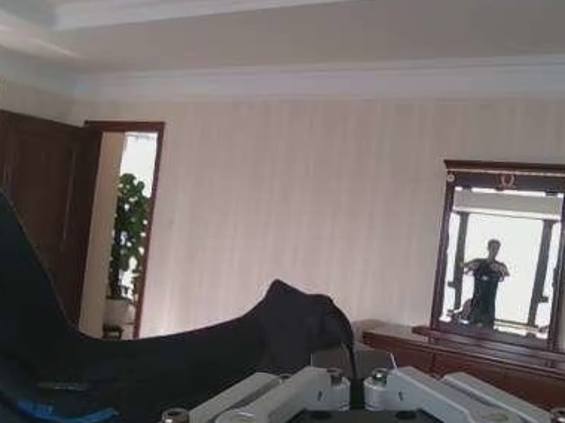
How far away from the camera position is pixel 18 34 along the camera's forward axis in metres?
4.139

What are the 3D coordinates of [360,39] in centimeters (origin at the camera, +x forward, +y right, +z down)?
(327.7, 44.3, -97.0)

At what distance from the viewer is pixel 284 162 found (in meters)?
4.024

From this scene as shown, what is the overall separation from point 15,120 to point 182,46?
1.656m

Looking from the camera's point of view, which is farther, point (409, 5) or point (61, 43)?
point (61, 43)

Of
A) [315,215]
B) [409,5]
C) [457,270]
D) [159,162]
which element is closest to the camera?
[409,5]

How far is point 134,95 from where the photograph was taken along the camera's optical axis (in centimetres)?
487.2

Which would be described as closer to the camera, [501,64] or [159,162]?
[501,64]

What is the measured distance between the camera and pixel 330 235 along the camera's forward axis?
3.788 metres

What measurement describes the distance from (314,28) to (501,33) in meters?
0.988

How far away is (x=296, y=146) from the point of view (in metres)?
3.983

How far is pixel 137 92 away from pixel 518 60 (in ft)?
9.817

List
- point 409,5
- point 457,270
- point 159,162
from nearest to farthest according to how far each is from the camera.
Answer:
point 409,5, point 457,270, point 159,162

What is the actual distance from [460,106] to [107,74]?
3060 millimetres

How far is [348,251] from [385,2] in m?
1.587

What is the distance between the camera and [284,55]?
3816mm

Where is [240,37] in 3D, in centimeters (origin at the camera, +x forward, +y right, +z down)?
(354.6, -24.8, -104.4)

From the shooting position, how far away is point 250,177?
13.683 ft

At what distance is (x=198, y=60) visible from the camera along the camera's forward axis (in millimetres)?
4186

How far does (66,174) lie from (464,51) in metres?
3.385

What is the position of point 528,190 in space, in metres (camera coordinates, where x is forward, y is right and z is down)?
(3.100, 1.345, -0.115)

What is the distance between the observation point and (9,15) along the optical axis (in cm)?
369.5

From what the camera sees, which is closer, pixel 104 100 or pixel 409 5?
pixel 409 5
